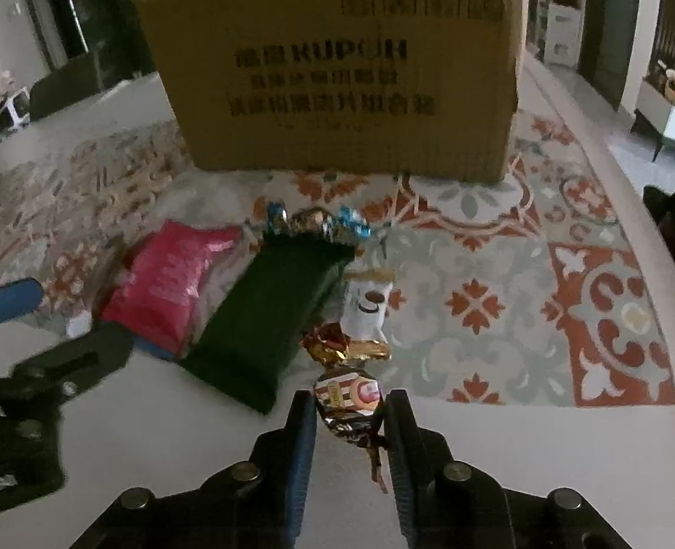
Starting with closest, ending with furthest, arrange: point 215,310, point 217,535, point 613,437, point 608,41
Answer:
point 217,535, point 613,437, point 215,310, point 608,41

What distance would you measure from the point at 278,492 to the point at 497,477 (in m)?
0.093

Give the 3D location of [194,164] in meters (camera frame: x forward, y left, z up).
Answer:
(0.277, 0.115, 0.090)

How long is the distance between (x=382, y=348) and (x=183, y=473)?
9.9cm

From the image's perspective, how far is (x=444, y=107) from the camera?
0.191 m

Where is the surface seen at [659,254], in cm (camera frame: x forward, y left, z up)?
(16.7, -19.9, 1.7)

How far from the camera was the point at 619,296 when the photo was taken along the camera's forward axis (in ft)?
0.512

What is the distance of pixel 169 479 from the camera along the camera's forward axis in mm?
128

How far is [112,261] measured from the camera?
206mm

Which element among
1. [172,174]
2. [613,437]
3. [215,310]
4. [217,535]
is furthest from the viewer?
[172,174]

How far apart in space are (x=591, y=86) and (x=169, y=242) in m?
3.324

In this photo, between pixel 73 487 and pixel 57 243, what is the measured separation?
0.223 meters

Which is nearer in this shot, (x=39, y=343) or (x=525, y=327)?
(x=525, y=327)

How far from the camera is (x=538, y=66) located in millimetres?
401

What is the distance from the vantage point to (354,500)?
0.387ft

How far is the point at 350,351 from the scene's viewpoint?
0.441 feet

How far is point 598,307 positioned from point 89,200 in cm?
40.9

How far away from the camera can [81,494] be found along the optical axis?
0.123 m

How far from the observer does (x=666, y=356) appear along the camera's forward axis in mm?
129

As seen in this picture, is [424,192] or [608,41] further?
[608,41]

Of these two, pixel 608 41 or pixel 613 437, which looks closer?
pixel 613 437

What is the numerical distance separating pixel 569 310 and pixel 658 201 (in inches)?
10.76

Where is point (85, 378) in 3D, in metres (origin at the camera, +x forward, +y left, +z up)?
(0.100, 0.085, -0.033)
